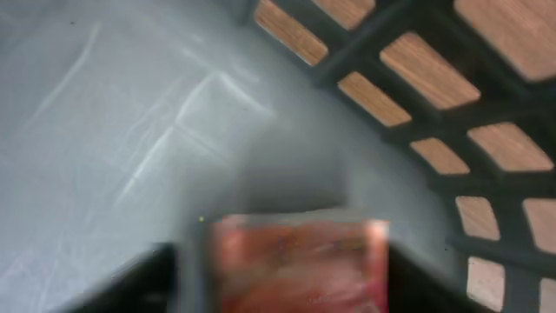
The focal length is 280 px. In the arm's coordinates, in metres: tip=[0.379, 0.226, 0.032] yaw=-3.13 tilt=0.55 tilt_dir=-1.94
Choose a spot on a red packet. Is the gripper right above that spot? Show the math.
Red packet: pixel (295, 260)
Going straight down, the gripper lands at: (276, 257)
Error right in the picture ≈ 0.000 m
Error up in the picture ≈ 0.006 m
Picture right, in the arm's axes = (cos(yaw), sin(yaw)) = (cos(-3.13), sin(-3.13)) = (-1.000, -0.012)
Picture up, in the arm's axes = (-sin(yaw), cos(yaw)) = (0.012, -1.000)
Move = error right · picture right + error up · picture up = 0.000 · (-1.000, -0.012) + 0.006 · (0.012, -1.000) = (0.000, -0.006) m
Goal = tip + move = (0.379, 0.226) + (0.000, -0.006) = (0.379, 0.220) m
Distance to move = √(0.000² + (-0.006)²) = 0.006 m
Lined up (within 0.02 m)? 0.006 < 0.02, so yes
